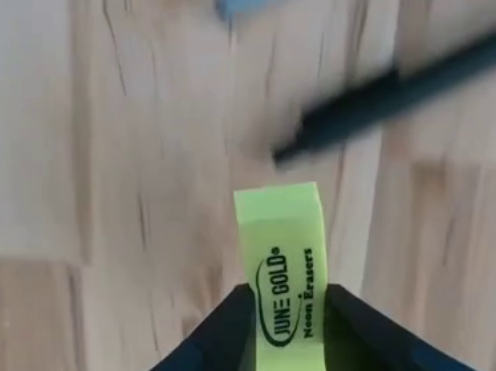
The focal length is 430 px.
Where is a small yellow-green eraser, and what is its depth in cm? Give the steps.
Location: (277, 211)
Opposite edges: (251, 287), (327, 278)
Span in pixels = sqrt((327 - 251)^2 + (287 - 278)^2) = 77 px
Real span: about 1.8 cm
Depth = focal length * real span / span in pixels = 430 * 1.8 / 77 = 10.1 cm
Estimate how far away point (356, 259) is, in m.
0.134
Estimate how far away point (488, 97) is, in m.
0.120
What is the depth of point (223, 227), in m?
0.136
